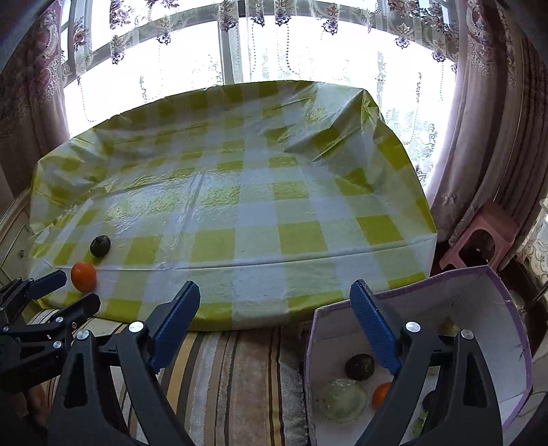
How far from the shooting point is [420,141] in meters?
0.747

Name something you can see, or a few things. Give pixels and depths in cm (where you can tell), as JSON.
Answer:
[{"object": "purple-edged white box", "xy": [480, 309]}, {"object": "curtains", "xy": [497, 137]}, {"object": "striped cloth", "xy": [233, 377], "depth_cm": 15.0}, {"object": "pink stool", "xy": [480, 237]}, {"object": "pale green fruit", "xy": [343, 400], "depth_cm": 17.3}, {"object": "dark fruit", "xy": [100, 245], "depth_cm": 24.6}]

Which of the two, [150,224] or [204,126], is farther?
[204,126]

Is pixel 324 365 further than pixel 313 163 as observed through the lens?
No

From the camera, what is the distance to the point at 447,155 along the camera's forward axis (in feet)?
2.347

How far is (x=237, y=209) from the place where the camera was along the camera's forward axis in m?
0.316

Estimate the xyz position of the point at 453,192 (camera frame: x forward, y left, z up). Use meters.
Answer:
(0.748, -0.870, 0.173)

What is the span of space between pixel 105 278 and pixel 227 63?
2.373 ft

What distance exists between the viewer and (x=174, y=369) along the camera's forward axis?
14.3 cm

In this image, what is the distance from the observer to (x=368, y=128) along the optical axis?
0.317m

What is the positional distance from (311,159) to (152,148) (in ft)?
1.556

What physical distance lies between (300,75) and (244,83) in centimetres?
19.3

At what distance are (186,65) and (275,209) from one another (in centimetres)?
68.4

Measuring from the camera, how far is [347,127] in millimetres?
357

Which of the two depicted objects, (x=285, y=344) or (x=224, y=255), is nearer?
(x=285, y=344)

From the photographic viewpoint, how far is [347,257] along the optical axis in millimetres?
238

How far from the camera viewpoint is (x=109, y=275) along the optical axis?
0.227 m

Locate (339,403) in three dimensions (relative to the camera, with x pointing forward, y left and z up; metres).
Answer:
(0.171, -0.074, -0.201)
